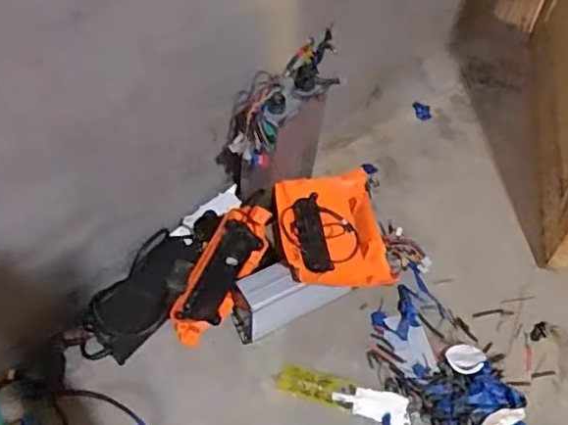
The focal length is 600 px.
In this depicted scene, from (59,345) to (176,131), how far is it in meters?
0.41

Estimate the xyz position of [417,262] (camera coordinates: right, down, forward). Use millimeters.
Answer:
(262, 99, 1175)

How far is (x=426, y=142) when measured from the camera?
1.46 m

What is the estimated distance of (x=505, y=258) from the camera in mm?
1199

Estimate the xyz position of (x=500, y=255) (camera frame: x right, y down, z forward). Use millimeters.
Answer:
(436, 86, 1203)

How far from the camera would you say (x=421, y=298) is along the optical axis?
45.49 inches

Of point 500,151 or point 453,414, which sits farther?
point 500,151

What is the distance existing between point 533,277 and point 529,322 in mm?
97

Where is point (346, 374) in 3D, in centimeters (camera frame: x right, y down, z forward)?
(10.9, 28.2, 104.1)

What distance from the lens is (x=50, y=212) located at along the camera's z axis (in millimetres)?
866

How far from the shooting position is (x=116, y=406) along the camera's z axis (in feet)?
3.22

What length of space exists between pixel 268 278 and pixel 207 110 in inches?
12.35

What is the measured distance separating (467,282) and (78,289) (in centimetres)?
72.9

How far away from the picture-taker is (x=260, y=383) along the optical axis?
1.02 m

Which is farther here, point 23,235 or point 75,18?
point 23,235

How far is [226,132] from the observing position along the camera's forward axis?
1.12 m

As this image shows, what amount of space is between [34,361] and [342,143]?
84.2cm

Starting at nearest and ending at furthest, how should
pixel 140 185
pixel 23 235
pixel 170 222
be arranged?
pixel 23 235
pixel 140 185
pixel 170 222

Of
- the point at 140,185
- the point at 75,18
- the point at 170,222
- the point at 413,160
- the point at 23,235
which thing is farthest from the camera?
the point at 413,160

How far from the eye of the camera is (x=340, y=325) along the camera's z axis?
1.10 meters

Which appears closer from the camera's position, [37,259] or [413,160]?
[37,259]

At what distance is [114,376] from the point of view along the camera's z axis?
3.386 feet

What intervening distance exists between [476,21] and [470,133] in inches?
19.70
